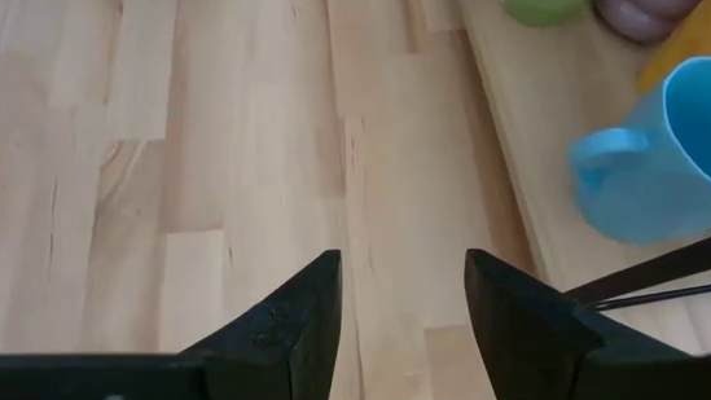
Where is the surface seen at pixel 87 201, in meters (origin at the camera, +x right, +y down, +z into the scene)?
(-0.199, 0.001, 0.316)

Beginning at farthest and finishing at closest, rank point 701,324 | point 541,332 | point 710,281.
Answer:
point 701,324
point 710,281
point 541,332

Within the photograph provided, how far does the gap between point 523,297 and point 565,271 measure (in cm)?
22.9

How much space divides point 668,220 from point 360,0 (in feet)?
1.050

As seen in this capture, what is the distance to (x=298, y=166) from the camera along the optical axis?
1.107ft

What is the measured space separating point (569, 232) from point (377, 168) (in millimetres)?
149

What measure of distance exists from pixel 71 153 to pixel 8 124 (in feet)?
0.186

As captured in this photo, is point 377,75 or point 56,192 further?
point 377,75

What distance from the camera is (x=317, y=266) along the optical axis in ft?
0.311

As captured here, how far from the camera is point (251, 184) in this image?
33.0 cm

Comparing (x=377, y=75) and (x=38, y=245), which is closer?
(x=38, y=245)

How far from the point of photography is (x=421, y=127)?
35.7cm

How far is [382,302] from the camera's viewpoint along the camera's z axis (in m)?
0.304

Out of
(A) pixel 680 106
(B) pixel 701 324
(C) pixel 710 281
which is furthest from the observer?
(B) pixel 701 324

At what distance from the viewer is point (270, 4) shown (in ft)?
1.294

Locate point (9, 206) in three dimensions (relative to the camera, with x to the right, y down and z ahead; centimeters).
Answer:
(-25.1, 0.5, 31.0)

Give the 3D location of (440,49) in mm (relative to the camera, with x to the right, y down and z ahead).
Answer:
(81, -141, 388)

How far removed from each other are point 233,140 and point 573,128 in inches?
10.48

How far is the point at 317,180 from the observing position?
334 millimetres

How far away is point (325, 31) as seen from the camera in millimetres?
388

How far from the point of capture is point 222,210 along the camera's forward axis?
1.053ft

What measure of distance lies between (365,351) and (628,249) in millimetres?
195
